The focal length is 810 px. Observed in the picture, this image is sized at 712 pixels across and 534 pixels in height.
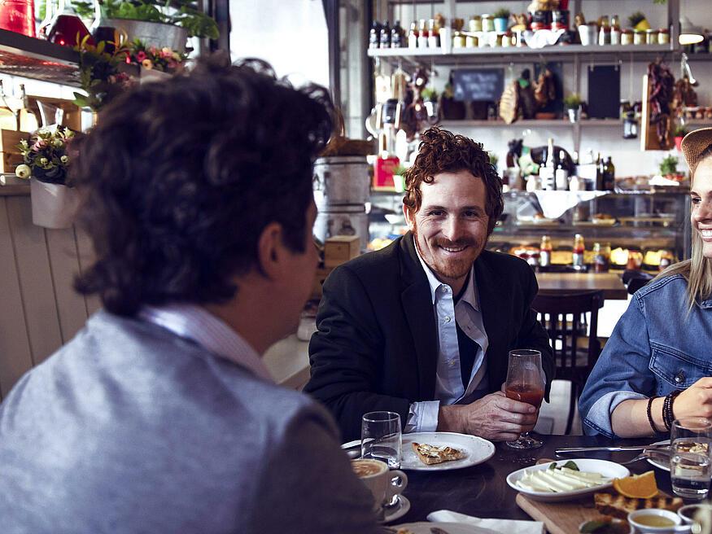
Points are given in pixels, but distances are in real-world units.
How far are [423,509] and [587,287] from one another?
340 cm

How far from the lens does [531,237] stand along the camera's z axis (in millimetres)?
6164

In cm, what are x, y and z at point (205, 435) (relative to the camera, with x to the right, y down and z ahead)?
(-15, 17, 84)

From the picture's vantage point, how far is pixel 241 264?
3.35ft

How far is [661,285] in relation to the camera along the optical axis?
220 cm

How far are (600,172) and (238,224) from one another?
5.66m

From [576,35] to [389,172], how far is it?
2078mm

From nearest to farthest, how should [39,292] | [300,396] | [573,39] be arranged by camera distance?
[300,396] < [39,292] < [573,39]

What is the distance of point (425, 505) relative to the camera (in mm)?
1521

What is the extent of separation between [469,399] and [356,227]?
8.04ft

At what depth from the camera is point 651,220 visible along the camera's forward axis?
5749mm

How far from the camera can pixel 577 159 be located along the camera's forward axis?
790 centimetres

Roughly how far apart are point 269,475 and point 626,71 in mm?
8589

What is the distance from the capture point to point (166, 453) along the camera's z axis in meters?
0.85

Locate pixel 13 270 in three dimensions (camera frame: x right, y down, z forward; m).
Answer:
(-1.08, 0.01, 2.71)

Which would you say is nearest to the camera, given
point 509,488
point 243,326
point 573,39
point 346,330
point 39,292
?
point 243,326

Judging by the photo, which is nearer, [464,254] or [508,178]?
[464,254]

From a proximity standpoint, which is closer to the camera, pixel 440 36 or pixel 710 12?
pixel 440 36

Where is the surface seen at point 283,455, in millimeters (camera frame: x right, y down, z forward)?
(-73, 192, 841)

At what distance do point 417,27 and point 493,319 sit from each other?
565 cm

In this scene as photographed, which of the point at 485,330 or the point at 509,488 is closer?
the point at 509,488

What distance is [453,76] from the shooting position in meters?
8.67

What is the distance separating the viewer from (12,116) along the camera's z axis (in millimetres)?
3022
